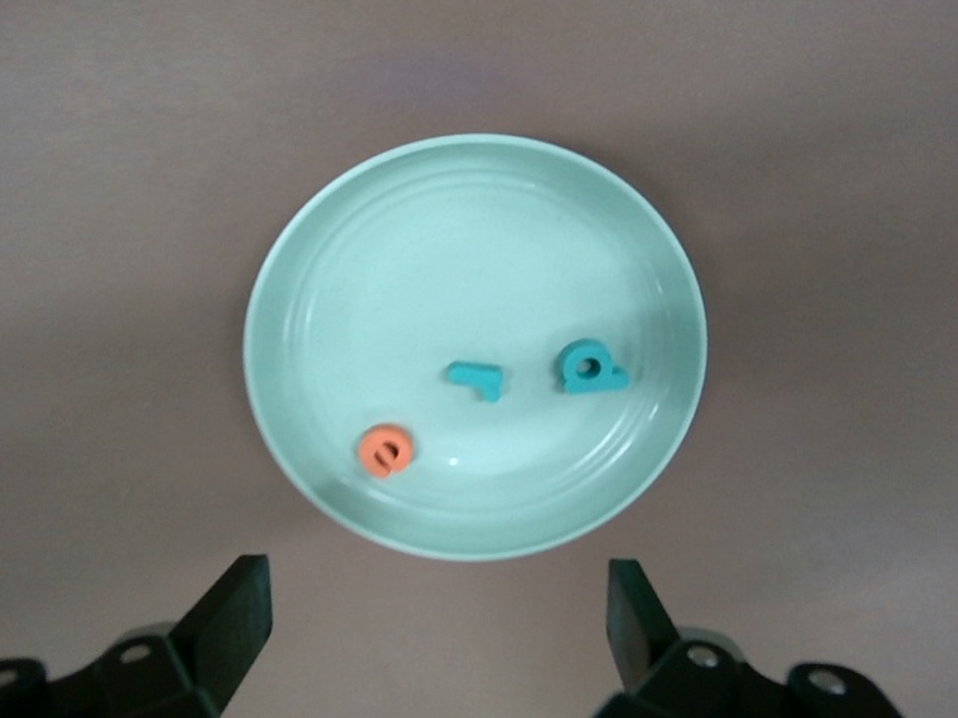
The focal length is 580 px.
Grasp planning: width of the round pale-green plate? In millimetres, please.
197 mm

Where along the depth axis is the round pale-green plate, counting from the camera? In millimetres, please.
245 mm

